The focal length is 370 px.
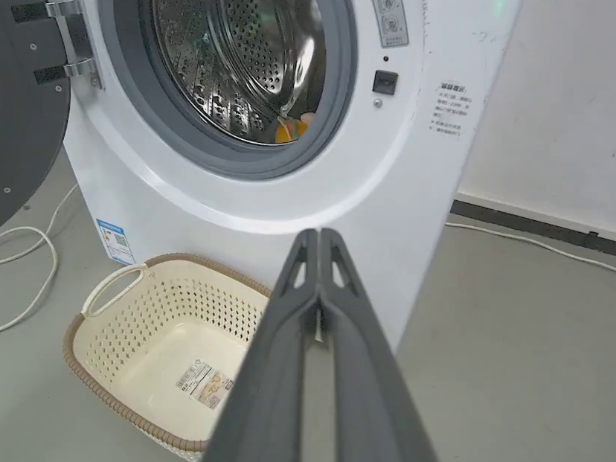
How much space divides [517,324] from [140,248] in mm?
749

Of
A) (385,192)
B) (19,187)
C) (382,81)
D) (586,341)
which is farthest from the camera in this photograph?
(586,341)

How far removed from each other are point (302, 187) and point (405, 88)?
0.181 m

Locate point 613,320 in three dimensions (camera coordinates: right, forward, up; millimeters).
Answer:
(629, 730, -184)

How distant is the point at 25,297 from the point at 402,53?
2.673ft

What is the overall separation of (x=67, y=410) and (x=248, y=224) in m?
0.405

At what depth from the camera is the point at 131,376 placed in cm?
59.9

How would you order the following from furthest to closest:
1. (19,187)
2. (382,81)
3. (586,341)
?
(586,341)
(19,187)
(382,81)

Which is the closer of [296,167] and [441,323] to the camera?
[296,167]

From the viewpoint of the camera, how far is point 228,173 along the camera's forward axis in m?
0.516

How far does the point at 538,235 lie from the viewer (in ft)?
2.969

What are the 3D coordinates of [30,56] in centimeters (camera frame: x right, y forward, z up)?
(-33.7, 42.5, 21.3)

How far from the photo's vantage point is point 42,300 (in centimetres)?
71.4

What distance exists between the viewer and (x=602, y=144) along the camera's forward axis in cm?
74.3

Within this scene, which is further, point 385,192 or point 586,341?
point 586,341

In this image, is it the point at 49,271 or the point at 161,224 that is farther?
the point at 49,271

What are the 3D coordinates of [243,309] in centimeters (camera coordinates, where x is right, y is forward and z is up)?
(-10.9, 62.1, -13.4)

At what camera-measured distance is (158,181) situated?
57.4cm

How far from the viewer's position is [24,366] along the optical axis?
0.610 metres

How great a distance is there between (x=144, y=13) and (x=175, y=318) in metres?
0.498

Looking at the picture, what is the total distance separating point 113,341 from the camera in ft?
1.888

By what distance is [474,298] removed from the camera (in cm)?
76.6

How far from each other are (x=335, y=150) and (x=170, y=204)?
29.9 centimetres
